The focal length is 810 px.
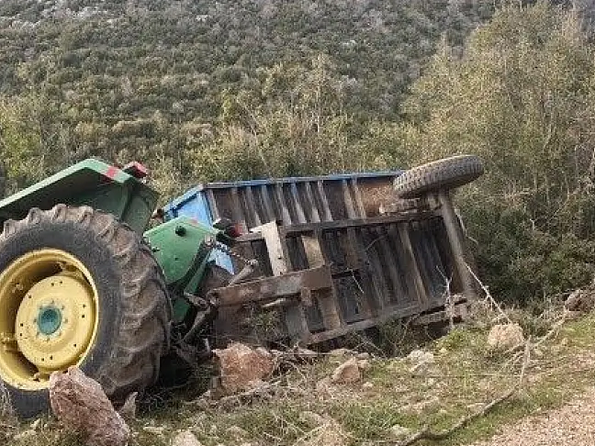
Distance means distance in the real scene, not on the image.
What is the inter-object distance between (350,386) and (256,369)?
0.60 metres

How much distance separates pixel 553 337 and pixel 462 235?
2.69 m

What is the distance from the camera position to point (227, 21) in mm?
36678

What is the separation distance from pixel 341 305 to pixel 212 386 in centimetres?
262

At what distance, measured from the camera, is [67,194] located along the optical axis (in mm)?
5632

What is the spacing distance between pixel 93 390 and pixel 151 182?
9.31 metres

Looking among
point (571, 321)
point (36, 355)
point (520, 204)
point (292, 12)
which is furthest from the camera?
point (292, 12)

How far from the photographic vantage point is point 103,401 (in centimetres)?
396

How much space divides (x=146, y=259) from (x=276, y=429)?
1.26m

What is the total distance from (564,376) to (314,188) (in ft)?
14.4

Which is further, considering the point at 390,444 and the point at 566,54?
the point at 566,54

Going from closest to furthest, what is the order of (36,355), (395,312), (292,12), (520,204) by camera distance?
(36,355) → (395,312) → (520,204) → (292,12)

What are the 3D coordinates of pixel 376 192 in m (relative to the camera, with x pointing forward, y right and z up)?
(9.48, 0.90, 0.35)

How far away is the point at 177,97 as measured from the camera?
26745mm

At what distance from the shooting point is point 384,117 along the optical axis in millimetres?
22727

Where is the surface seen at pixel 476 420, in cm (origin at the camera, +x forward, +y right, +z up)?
(437, 93, -104)

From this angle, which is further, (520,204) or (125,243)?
(520,204)

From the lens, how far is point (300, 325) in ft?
19.8

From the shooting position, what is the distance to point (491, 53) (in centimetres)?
1196

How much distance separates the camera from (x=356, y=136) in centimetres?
1785

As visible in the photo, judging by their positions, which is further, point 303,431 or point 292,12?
point 292,12

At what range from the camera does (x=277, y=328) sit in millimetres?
6111

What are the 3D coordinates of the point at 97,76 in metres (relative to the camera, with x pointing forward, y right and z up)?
(28.08, -7.00, 5.15)
